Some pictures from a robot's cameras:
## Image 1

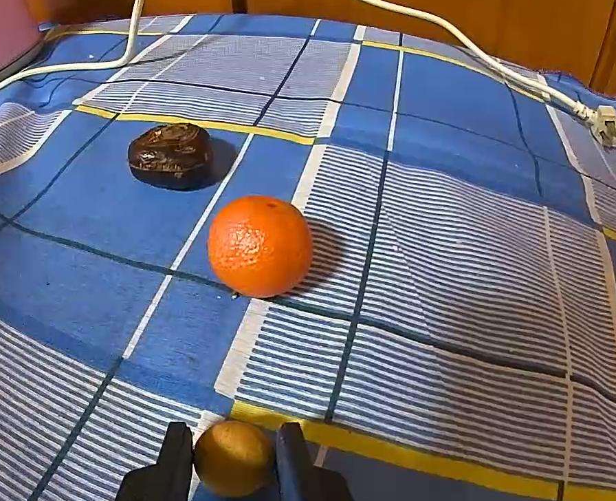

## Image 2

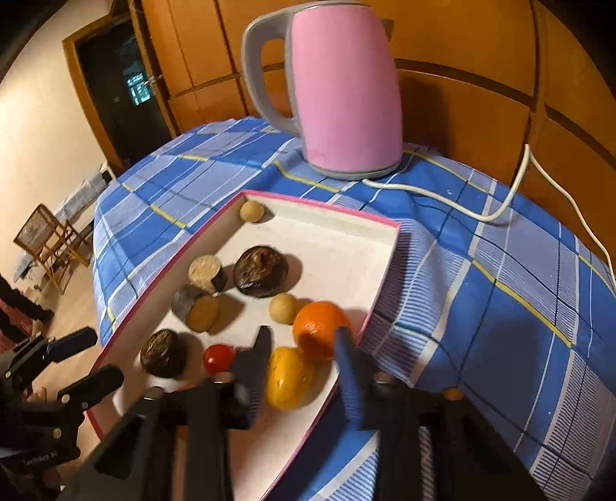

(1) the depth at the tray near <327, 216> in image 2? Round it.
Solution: 9 inches
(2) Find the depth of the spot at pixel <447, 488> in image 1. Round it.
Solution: 5 inches
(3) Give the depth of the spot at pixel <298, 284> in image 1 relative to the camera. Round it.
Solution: 6 inches
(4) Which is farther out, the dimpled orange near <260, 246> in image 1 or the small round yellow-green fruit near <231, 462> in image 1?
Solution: The dimpled orange
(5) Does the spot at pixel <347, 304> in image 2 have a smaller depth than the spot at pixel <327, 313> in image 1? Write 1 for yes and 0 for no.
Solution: 0
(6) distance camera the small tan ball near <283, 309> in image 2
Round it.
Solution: 7 inches
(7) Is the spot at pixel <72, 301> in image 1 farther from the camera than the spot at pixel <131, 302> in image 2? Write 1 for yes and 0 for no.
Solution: 0
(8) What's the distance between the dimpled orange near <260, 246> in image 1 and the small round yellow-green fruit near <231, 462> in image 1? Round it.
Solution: 3 inches
